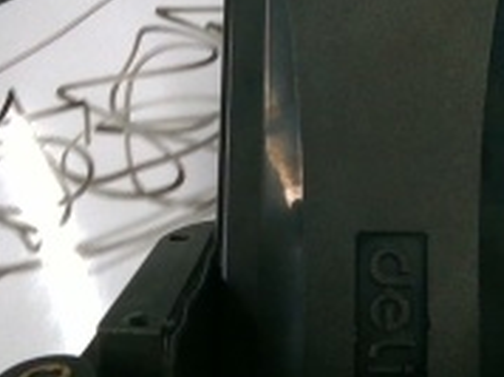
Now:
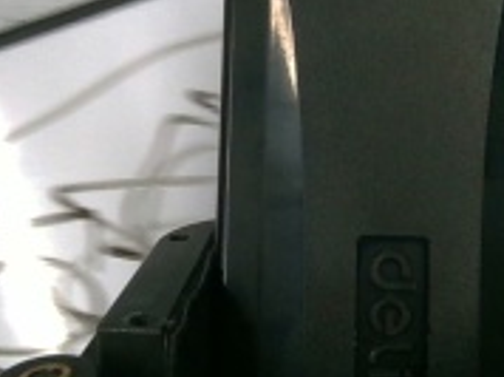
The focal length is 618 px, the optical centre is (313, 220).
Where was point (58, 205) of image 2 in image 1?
[60, 100]
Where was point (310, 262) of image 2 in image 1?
moved
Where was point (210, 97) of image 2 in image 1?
[173, 11]
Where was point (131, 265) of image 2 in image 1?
[117, 138]
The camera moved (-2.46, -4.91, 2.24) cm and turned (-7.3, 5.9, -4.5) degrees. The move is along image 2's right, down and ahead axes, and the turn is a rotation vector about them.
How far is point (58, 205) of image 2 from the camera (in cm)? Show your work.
Same point in image 1: (60, 100)
Lens distortion: small
Without the rotation = (60, 100) rotated by (7.3, -5.9, 4.5) degrees = (-15, -17)
Disparity in y = -17 - 205 = -222 px
Pixels from centre = -17 - 220 = -237 px
Depth = (focal length * move down - pixels from centre * move ahead) / disparity = (618 * (-4.91) - (-237) * 2.24) / (-222) = (-3034.38 - (-530.88)) / (-222) = -2503.5 / (-222) = 11.3 cm
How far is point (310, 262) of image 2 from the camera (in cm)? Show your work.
Same point in image 1: it moved, so can't triangulate
Depth: about 7.7 cm
